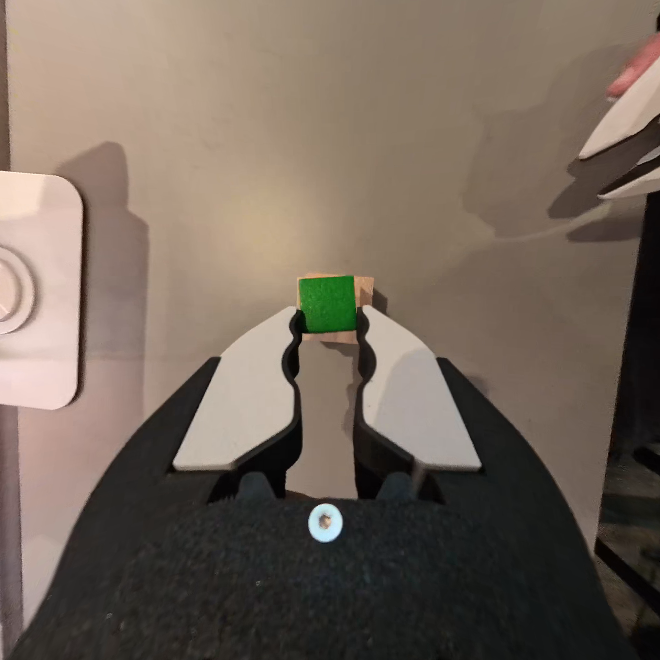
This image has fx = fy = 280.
The z-distance from the camera to the surface at (9, 554) is 29.8 cm.
The surface at (64, 500) lies at roughly 28.9 cm from the camera.
The camera sees the surface at (419, 412) at a depth of 7.4 cm.
